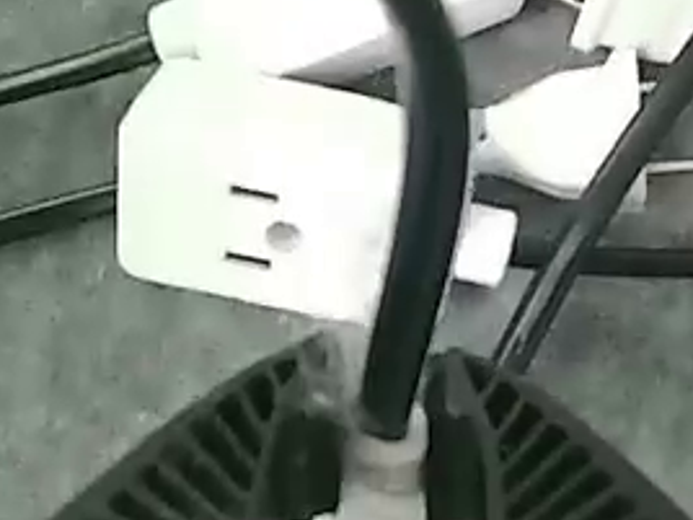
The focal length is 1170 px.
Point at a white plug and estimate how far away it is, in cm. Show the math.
Position in the image: (259, 184)
Opposite edges: (231, 296), (277, 81)
Span in the image = sqrt((277 - 231)**2 + (296 - 81)**2) = 220 px
Physical span ~ 3.1 cm
Depth = focal length * physical span / span in the image = 1170 * 3.1 / 220 = 16.5 cm
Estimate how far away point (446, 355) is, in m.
0.130
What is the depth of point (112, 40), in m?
0.199
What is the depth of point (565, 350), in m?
0.185
